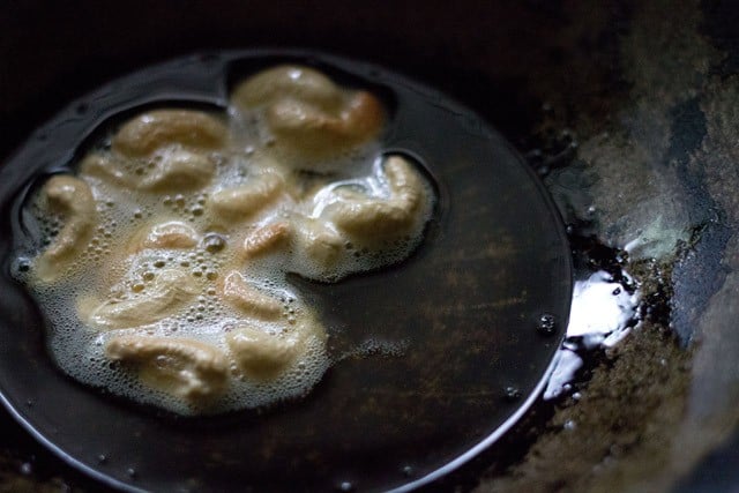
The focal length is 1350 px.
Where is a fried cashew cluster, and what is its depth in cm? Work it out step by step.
Location: (222, 239)
Opposite edges: (52, 350), (385, 121)
Span in the image = sqrt((385 - 52)^2 + (350 - 121)^2) = 404 px
Physical span ≈ 9.0 cm
Depth = focal length * physical span / span in the image = 1350 * 9.0 / 404 = 30.1 cm
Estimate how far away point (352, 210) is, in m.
0.30
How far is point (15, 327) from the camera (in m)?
0.29
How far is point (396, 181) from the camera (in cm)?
30.9
